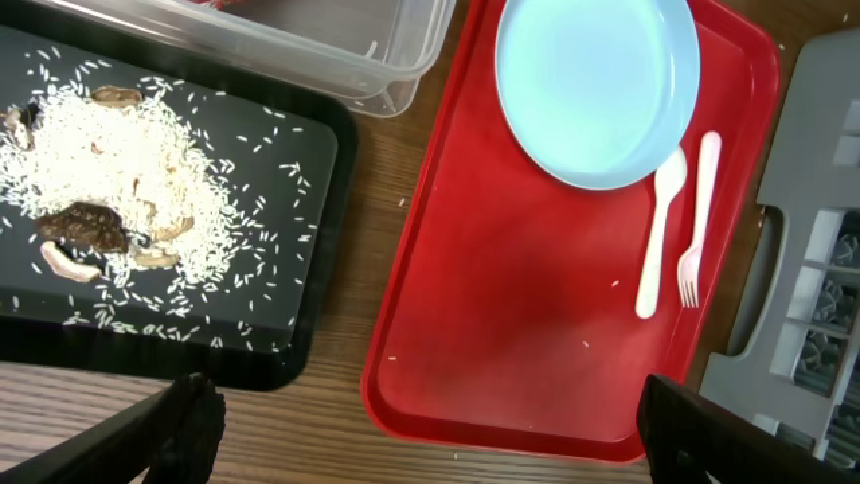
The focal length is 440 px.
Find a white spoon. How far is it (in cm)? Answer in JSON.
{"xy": [669, 176], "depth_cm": 37.6}
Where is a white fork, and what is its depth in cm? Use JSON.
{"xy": [712, 141], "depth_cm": 38.4}
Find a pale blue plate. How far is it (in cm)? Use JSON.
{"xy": [595, 55], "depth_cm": 34.6}
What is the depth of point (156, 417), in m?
0.074
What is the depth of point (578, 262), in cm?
36.9
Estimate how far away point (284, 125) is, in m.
0.288
